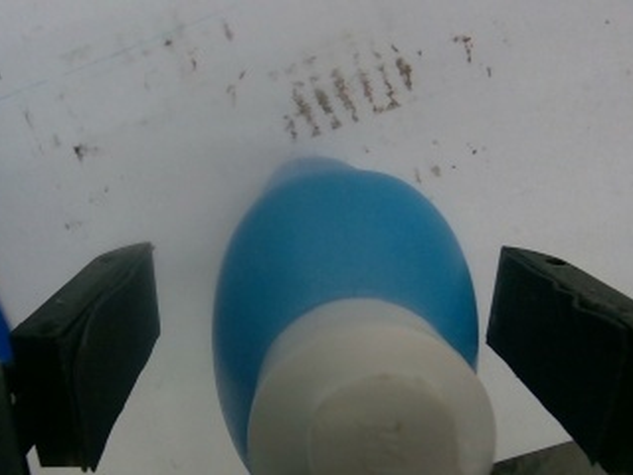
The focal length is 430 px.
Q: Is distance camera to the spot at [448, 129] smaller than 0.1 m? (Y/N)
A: N
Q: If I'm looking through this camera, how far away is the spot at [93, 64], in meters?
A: 0.218 m
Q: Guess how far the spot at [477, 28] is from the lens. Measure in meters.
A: 0.229 m
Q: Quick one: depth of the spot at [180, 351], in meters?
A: 0.250 m
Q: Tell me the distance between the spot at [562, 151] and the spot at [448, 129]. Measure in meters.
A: 0.064 m
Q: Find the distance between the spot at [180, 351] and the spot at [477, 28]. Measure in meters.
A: 0.241 m
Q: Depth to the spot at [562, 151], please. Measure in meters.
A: 0.244 m
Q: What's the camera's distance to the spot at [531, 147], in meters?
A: 0.242 m
